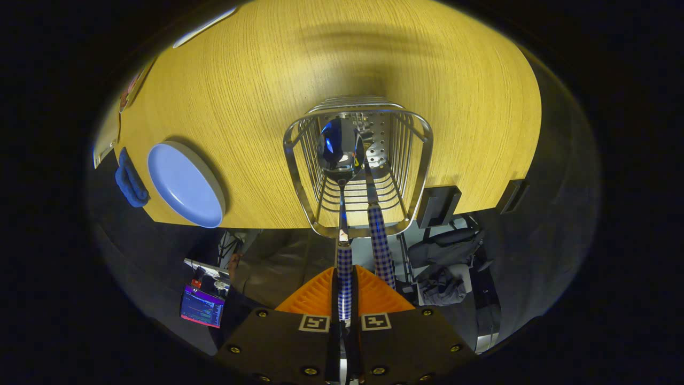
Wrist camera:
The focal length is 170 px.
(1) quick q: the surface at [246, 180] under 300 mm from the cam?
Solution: yes
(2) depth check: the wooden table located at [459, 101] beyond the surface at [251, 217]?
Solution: no
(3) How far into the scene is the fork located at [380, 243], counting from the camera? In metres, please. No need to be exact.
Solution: That's 0.12 m.
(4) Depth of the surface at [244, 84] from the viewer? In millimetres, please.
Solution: Roughly 131 mm.
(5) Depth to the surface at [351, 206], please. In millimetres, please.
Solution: 263 mm or so.
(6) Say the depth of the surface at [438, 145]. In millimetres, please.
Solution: 179 mm, roughly.
